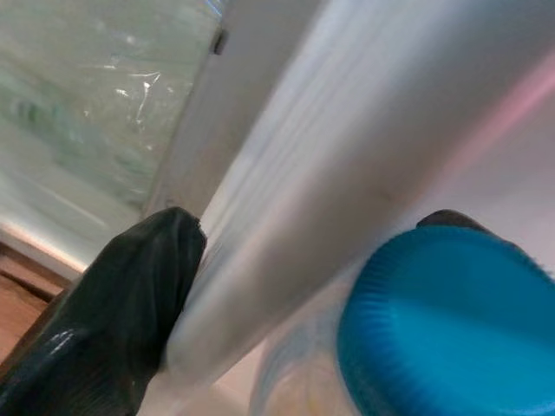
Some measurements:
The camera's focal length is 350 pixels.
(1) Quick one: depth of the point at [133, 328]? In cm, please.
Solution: 6.2 cm
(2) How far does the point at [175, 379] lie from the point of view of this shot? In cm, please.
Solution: 7.1 cm
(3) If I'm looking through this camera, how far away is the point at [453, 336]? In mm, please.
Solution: 55 mm
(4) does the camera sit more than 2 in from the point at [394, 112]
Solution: Yes
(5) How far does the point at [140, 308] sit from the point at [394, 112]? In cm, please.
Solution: 7.7 cm
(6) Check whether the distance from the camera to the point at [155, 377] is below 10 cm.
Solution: Yes
